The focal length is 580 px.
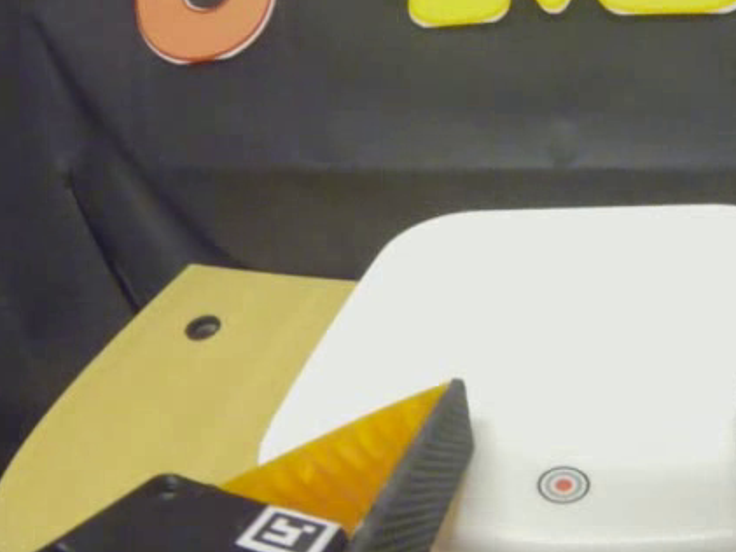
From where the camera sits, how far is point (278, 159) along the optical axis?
0.719 meters

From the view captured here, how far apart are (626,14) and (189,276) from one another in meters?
0.785

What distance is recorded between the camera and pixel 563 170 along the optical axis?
1.846 ft

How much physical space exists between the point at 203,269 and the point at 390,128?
0.472 metres

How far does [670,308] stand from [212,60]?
26.36 inches

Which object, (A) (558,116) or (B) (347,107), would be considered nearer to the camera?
(A) (558,116)

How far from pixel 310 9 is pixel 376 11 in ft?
0.291

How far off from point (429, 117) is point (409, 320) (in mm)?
409

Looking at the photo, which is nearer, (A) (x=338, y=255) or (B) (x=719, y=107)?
(B) (x=719, y=107)

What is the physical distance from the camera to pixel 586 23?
18.17 inches

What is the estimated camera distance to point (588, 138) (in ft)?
1.740

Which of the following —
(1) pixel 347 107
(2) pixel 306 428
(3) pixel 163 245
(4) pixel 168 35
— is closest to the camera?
(2) pixel 306 428

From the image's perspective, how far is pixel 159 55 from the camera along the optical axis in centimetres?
72.2

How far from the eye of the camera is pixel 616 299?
229 mm

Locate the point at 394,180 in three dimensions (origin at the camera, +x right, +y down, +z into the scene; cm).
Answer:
(3.1, -12.7, 66.4)

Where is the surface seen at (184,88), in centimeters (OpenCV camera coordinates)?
(-28.4, -26.8, 73.0)

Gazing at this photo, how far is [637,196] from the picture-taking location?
0.542m

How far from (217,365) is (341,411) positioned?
21.07 inches

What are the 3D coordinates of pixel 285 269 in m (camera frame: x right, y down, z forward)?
(-0.127, -0.006, 0.855)

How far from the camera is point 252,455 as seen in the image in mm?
566

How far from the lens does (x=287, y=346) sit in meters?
0.707

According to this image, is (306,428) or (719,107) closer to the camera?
(306,428)

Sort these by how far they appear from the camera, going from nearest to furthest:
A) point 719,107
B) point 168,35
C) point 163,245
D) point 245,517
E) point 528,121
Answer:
1. point 245,517
2. point 719,107
3. point 528,121
4. point 168,35
5. point 163,245
